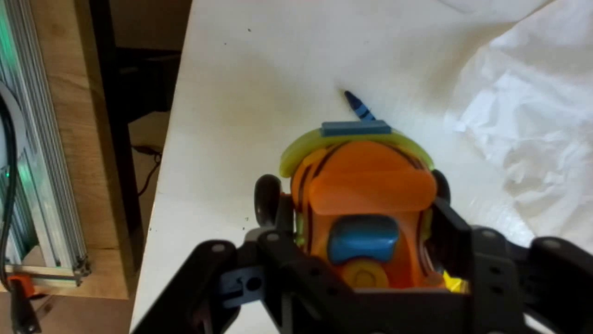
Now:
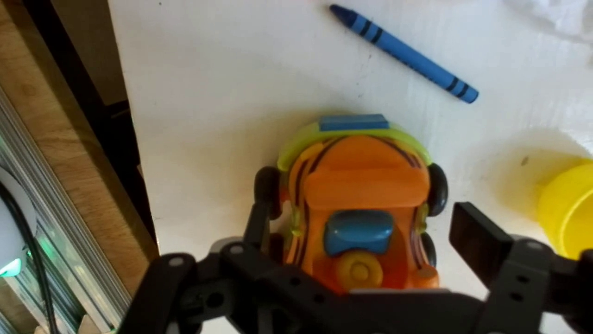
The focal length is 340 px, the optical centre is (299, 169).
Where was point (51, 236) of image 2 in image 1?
[32, 167]
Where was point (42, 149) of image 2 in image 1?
[50, 85]
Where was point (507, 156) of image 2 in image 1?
hidden
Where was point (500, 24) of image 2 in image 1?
[453, 142]
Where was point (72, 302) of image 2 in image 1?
[26, 230]
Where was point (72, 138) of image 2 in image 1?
[82, 85]
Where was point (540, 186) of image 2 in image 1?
hidden
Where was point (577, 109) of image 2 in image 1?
[487, 214]
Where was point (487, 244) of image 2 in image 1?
on the gripper
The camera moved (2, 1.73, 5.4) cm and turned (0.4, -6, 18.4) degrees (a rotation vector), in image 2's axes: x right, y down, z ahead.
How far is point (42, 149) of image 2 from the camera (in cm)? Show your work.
In image 1: (50, 85)
Lens distortion: small
Without the rotation = (50, 85) rotated by (-0.4, 6, -18.4) degrees = (89, 165)
Parallax in x = 89 - 42 = 47 px
Pixels from centre = 89 - 299 = -210 px
Depth = (focal length · move right - pixels from centre · move ahead) / parallax = (340 · 2 - (-210) · 5.4) / 47 = (680 - (-1134)) / 47 = 1814 / 47 = 38.6 cm
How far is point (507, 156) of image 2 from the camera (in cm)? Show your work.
In image 1: hidden, so can't triangulate
Depth ≈ 18.8 cm
